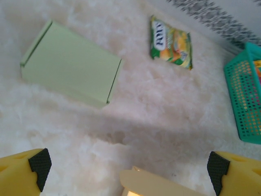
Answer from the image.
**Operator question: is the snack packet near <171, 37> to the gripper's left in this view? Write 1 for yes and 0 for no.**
0

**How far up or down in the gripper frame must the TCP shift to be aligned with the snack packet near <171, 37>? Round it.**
3 cm up

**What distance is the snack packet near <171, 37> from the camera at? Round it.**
45 cm

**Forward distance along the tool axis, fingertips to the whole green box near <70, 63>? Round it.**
21 cm

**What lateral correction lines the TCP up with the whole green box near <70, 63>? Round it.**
10 cm to the left

